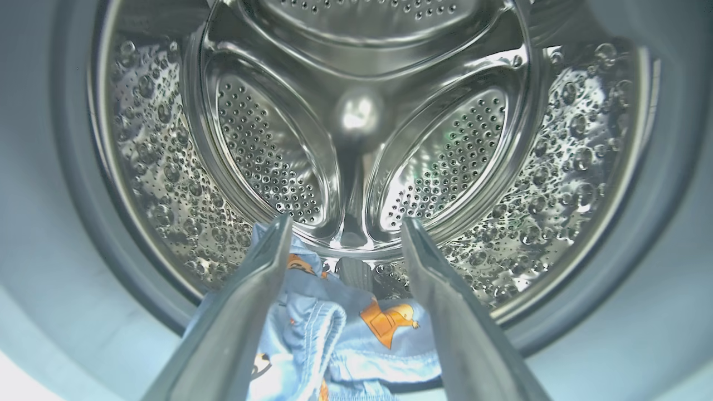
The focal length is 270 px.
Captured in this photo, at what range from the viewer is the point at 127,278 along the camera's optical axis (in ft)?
0.596

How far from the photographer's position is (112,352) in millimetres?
150

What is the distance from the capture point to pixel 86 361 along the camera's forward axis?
13.7cm

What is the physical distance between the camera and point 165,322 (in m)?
0.186

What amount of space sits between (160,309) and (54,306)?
6.5cm

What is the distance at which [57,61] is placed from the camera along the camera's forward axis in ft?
0.436

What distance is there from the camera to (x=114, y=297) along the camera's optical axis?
0.548ft

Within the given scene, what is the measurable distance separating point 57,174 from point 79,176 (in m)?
0.018

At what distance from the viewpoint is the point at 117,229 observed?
0.187 metres

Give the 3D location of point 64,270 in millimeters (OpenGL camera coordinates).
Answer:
(-157, -42, -143)

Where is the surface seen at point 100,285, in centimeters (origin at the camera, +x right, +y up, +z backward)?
(-15.4, -5.6, -16.2)

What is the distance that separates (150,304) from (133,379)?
4.9cm

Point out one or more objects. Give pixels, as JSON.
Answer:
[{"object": "blue printed garment", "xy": [345, 329]}, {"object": "steel drum", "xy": [357, 117]}]

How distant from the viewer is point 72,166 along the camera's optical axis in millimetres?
156
